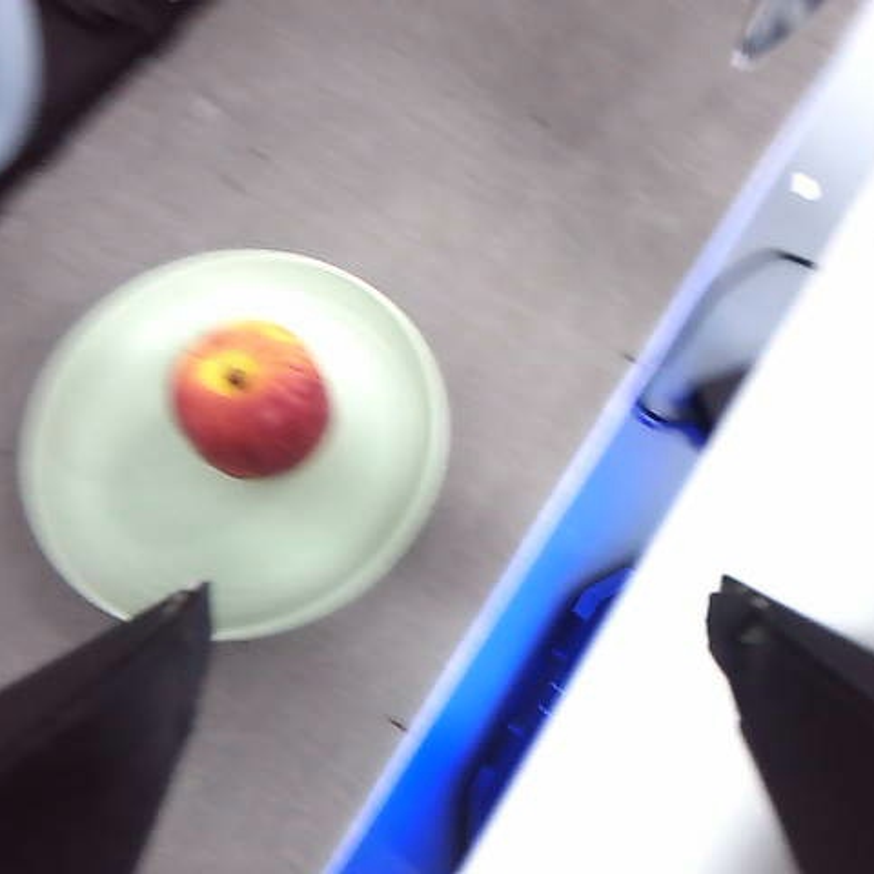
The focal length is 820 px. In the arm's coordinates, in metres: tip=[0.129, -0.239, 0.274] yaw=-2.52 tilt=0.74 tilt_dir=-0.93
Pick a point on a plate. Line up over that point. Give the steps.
Plate: pixel (106, 492)
Spot straight below the gripper: (475, 716)
Error right in the picture ≈ -0.183 m
Error up in the picture ≈ 0.108 m
Picture right, in the arm's axes = (cos(yaw), sin(yaw)) = (cos(-2.52), sin(-2.52)) = (-0.813, -0.582)
Picture up, in the arm's axes = (-sin(yaw), cos(yaw)) = (0.582, -0.813)
Move = error right · picture right + error up · picture up = -0.183 · (-0.813, -0.582) + 0.108 · (0.582, -0.813) = (0.212, 0.019) m
Goal = tip + move = (0.129, -0.239) + (0.212, 0.019) = (0.341, -0.220) m
Distance to move = √(0.212² + 0.019²) = 0.213 m
Lined up before the move (within 0.02 m)? 0.213 ≥ 0.02, so no
